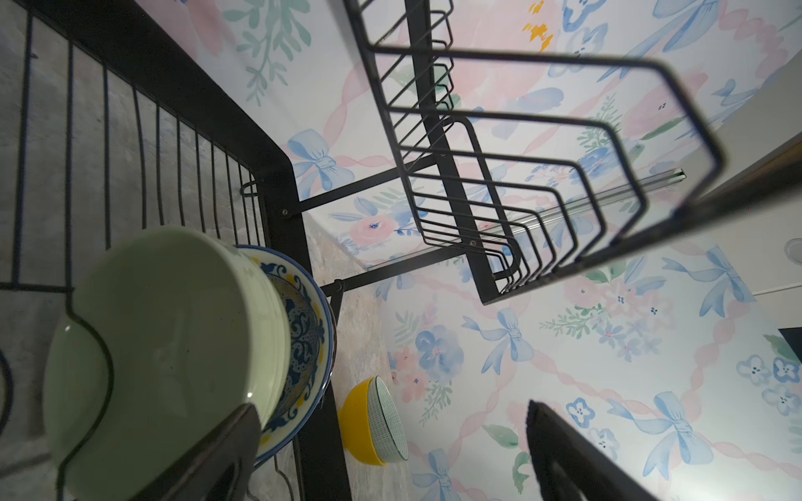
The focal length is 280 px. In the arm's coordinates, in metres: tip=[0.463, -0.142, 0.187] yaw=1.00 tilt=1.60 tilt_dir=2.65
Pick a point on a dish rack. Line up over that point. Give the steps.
Dish rack: pixel (218, 140)
Going straight down, the gripper lands: below the image
Error right in the image ≈ -0.130 m
Error up in the image ≈ 0.216 m
Image right, in the arm's axes = (cos(yaw), sin(yaw)) = (cos(1.00), sin(1.00)) = (0.540, 0.841)
Image up, in the arm's axes = (-sin(yaw), cos(yaw)) = (-0.841, 0.540)
Move = error right × image right + error up × image up = -0.130 × (0.540, 0.841) + 0.216 × (-0.841, 0.540) = (-0.252, 0.007) m
Target = tip + move = (0.463, -0.142) + (-0.252, 0.007) = (0.211, -0.135) m
Length of the move = √((-0.252)² + 0.007²) = 0.252 m
Lined up to begin with (within 0.02 m)? 0.252 ≥ 0.02, so no
